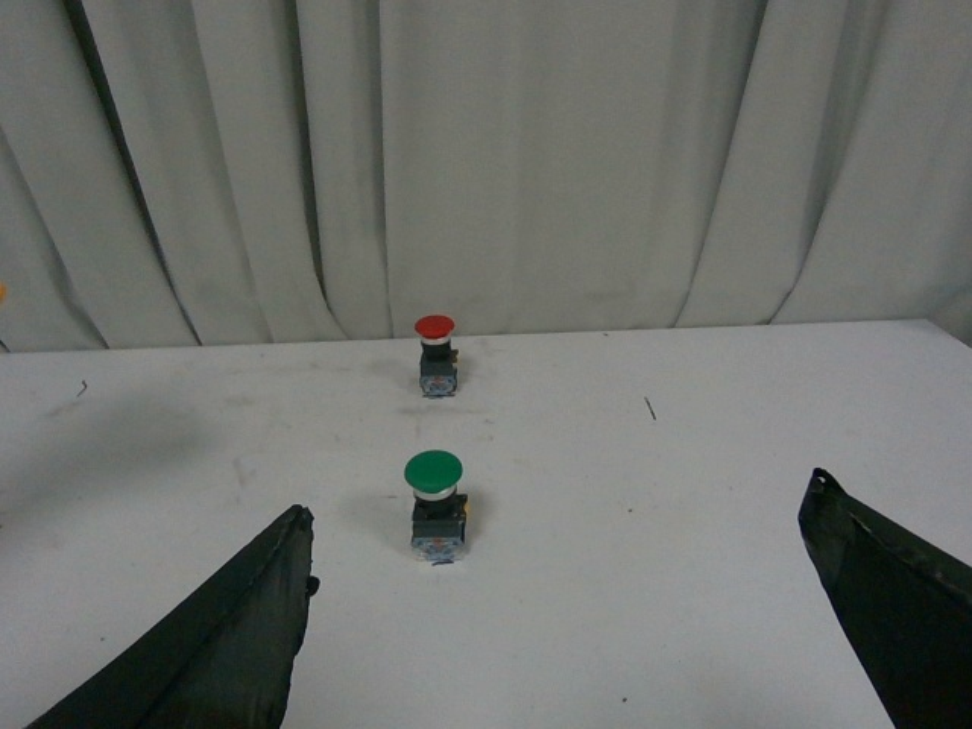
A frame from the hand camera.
Of the pair the red-capped button located at (433, 327) and the green button located at (433, 471), the one farther out is the red-capped button.
